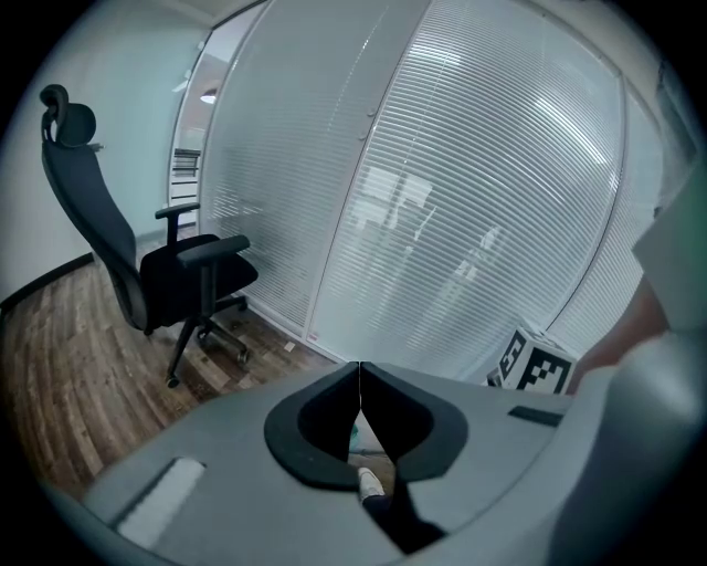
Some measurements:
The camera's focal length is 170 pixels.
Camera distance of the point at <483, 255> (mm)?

Estimated at 535 millimeters.

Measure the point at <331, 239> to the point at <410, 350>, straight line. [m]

Close to 0.653 meters.

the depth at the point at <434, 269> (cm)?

61.2 centimeters, roughly.

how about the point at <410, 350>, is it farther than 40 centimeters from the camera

Yes

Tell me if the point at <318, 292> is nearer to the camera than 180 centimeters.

Yes

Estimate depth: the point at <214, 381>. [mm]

It's roughly 589 millimeters from the lens.

